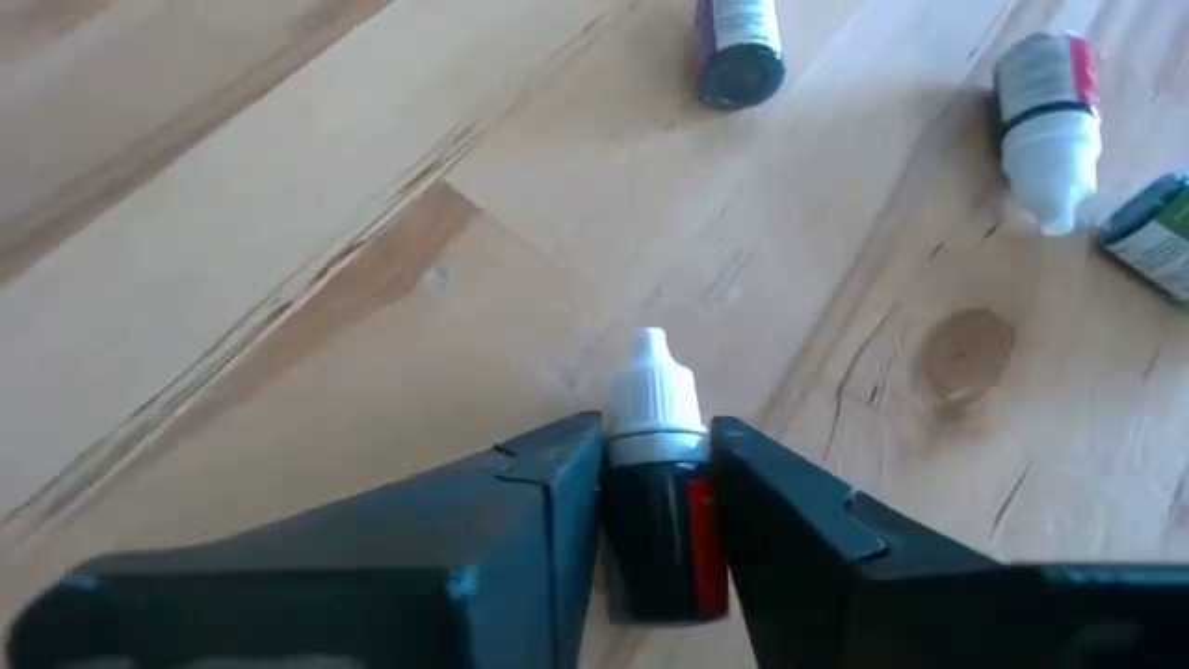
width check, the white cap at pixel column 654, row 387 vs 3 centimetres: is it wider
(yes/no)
no
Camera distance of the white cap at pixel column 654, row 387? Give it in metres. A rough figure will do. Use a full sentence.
Seen from the camera, the white cap at pixel column 654, row 387 lies at a depth of 0.10 metres.
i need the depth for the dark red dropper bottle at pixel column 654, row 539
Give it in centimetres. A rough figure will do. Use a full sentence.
Along the camera's viewing axis, the dark red dropper bottle at pixel column 654, row 539 is 9 centimetres out.
